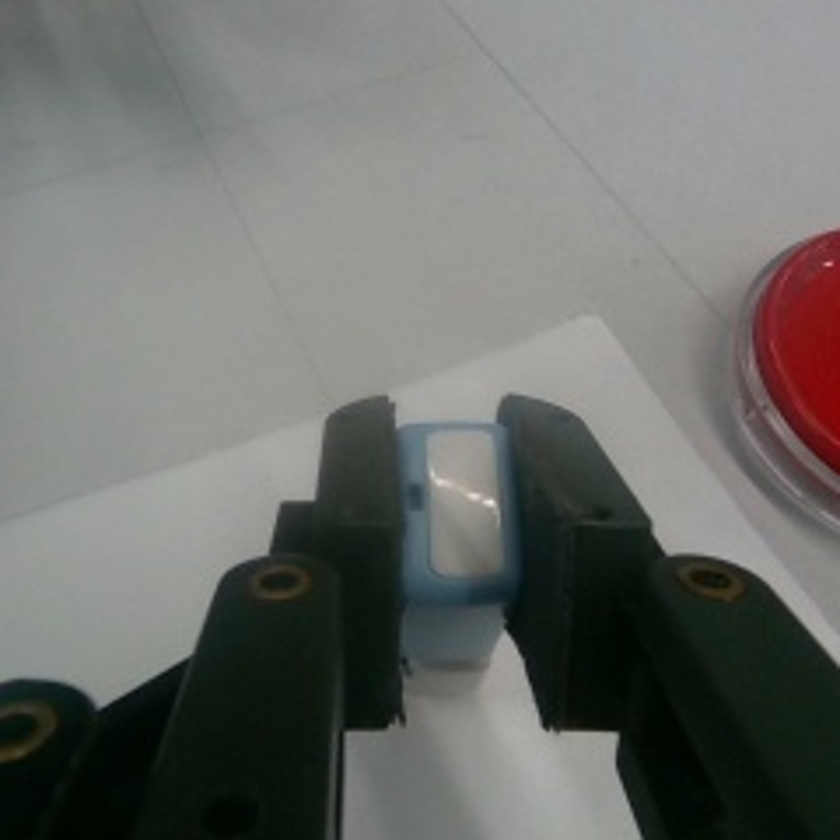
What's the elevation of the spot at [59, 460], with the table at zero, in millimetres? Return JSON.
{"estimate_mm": 0}

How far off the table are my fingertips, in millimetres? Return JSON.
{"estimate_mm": 40}

